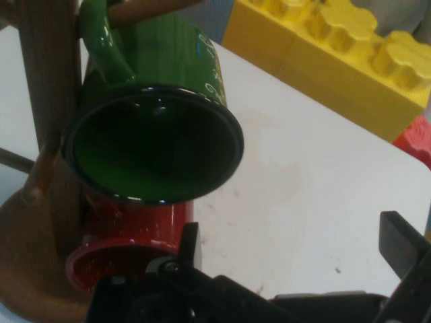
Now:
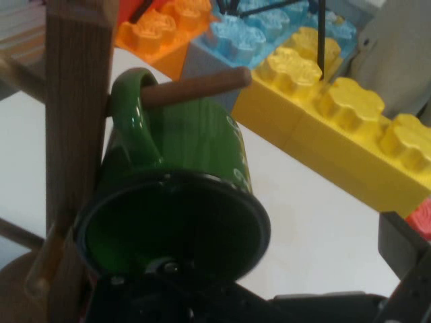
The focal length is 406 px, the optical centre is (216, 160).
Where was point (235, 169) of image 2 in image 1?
[207, 84]
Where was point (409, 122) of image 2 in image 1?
[402, 39]
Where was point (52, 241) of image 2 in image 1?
[43, 159]
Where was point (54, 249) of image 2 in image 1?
[45, 165]
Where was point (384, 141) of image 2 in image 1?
[376, 60]
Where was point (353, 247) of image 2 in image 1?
[341, 163]
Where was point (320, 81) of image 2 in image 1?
[312, 1]
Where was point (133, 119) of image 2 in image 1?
[102, 38]
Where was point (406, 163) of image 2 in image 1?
[398, 81]
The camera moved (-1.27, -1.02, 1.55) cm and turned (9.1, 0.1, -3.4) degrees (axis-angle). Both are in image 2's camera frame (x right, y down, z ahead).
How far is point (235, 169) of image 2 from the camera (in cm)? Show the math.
Same point in image 1: (207, 84)
Lens distortion: small
Without the rotation = (207, 84) rotated by (-9.1, -0.1, 3.4) degrees = (209, 149)
Shift in x = 209 − 235 = -26 px
Pixels from centre = 209 − 216 = -7 px
Depth = (focal length × move right − pixels from centre × move ahead) / shift = (406 × (-1.27) − (-7) × 1.55) / (-26) = (-515.62 − (-10.85)) / (-26) = -504.77 / (-26) = 19.4 cm
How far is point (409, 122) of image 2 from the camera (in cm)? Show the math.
Same point in image 1: (402, 39)
Lens distortion: small
Without the rotation = (402, 39) rotated by (-9.1, -0.1, 3.4) degrees = (400, 117)
Shift in x = 400 − 409 = -9 px, too small to triangulate
Depth by eye ≈ 88.5 cm
